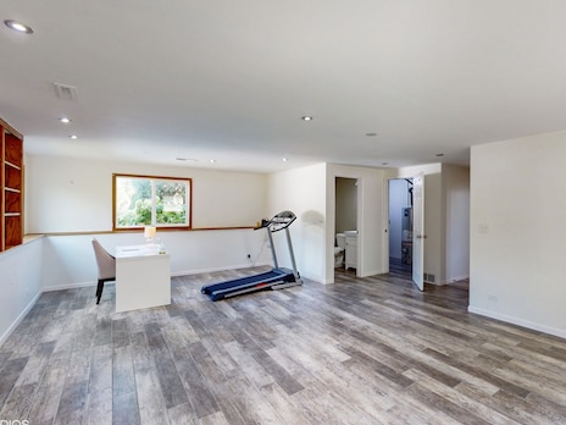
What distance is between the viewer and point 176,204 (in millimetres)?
7104

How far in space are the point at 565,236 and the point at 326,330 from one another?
116 inches

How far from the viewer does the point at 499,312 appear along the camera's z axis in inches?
144

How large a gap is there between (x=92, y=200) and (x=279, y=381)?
17.6 feet

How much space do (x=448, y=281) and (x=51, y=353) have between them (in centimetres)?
585

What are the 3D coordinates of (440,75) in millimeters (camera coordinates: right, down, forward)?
(1057, -914, 1907)

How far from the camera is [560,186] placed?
10.1 ft

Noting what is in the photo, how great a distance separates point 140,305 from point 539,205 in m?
5.45

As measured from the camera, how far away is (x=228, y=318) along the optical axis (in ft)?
13.7

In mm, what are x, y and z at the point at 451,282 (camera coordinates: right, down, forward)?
(3268, 1353, 5491)

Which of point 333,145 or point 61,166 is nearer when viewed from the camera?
point 333,145

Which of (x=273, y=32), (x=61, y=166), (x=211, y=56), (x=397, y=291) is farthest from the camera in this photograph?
(x=61, y=166)

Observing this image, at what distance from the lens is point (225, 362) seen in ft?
9.83

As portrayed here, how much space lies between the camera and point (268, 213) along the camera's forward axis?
7896 millimetres

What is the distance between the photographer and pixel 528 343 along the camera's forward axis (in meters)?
2.97

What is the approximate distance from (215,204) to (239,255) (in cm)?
134

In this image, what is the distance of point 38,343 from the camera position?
142 inches

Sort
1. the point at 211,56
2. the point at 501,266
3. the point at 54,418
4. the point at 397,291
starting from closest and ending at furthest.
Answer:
the point at 211,56, the point at 54,418, the point at 501,266, the point at 397,291

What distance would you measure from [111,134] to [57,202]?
9.49ft

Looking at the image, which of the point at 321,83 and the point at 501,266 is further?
the point at 501,266

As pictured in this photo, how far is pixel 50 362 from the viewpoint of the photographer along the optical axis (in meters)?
3.18

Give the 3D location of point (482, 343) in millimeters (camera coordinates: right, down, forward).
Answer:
(2154, 1415, 3028)

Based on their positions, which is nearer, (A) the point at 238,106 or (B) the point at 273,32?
(B) the point at 273,32
